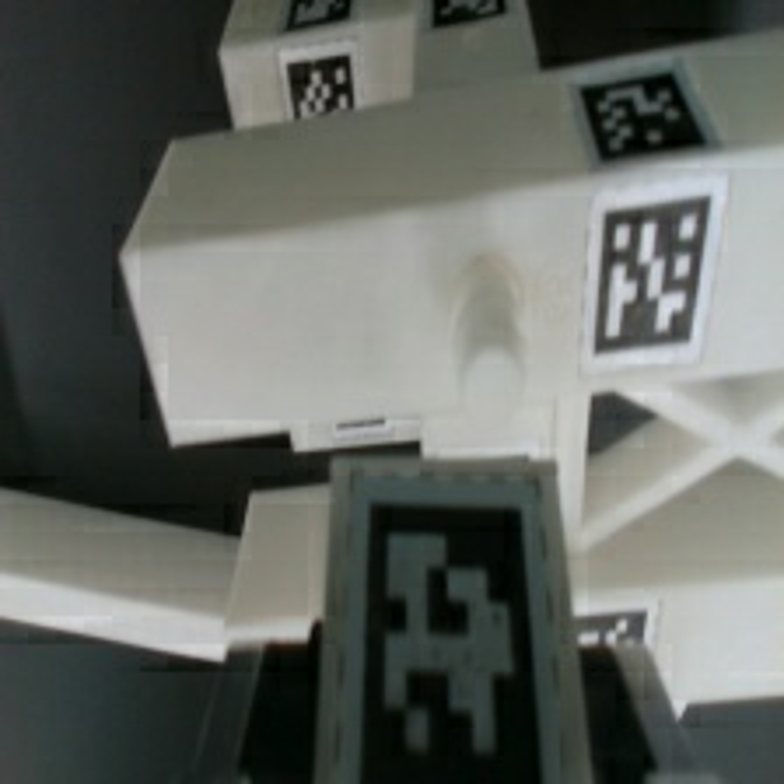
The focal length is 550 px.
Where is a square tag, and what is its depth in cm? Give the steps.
Location: (652, 250)
Endpoints: (590, 270), (712, 278)
Apparent size = √((712 - 590)² + (278 - 270)²) = 122 px
Physical size ≈ 2.4 cm
Depth = focal length × physical size / apparent size = 550 × 2.4 / 122 = 10.8 cm
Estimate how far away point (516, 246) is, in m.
0.109
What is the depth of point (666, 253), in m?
0.108
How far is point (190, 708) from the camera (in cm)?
34.9
